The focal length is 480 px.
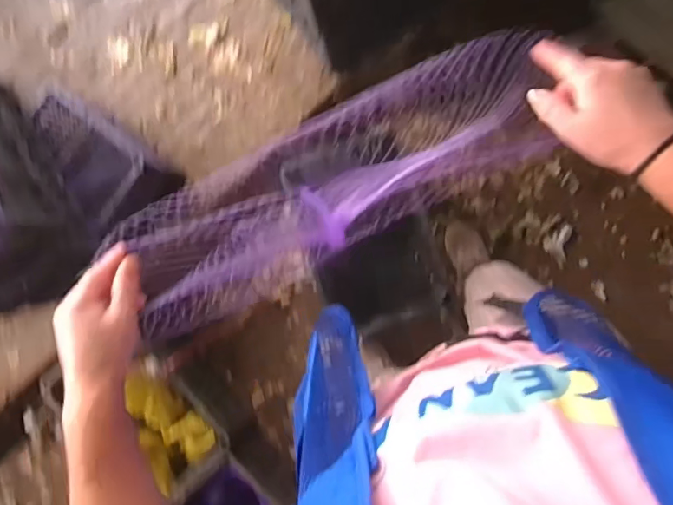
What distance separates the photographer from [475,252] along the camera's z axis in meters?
1.243

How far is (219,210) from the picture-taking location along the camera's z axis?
0.448m

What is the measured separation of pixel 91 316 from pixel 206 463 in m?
0.924

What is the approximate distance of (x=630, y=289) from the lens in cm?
125.7

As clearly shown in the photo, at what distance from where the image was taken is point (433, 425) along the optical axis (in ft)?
0.834

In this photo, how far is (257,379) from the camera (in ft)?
4.556

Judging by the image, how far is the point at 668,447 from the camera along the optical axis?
0.217m

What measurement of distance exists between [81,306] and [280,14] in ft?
3.487

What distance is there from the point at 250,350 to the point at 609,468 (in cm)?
124.3

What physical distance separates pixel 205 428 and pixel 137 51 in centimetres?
101.3

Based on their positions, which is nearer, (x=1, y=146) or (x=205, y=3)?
(x=1, y=146)

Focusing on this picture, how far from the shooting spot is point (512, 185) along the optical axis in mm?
1285

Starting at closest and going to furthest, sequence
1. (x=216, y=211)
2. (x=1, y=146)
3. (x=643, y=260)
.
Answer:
(x=216, y=211)
(x=1, y=146)
(x=643, y=260)

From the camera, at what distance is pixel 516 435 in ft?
0.769

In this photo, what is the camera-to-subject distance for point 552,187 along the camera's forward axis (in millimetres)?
1274

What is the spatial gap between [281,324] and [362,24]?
0.810 m

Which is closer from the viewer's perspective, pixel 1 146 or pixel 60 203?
pixel 1 146

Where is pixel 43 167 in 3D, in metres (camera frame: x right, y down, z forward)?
(-0.665, -0.194, 1.090)

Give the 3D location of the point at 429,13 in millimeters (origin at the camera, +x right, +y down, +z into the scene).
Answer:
(239, -612, 1230)

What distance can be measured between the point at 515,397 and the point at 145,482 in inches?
12.18

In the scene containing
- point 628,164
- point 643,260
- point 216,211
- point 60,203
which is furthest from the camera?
point 643,260

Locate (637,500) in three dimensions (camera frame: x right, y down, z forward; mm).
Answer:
(127, 104, 202)

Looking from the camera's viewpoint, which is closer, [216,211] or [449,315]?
[216,211]
